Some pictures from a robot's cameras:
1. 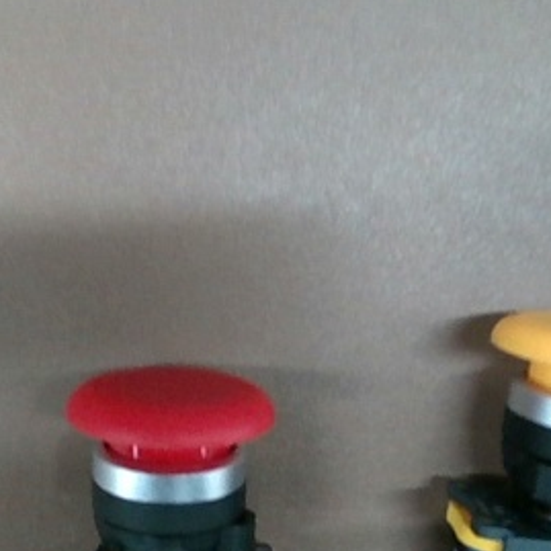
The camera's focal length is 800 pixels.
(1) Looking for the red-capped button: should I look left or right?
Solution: left
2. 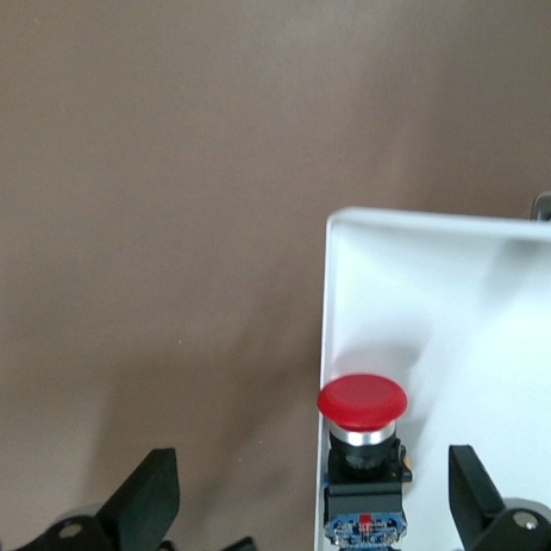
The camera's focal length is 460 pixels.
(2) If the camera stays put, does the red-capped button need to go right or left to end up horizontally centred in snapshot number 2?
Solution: left
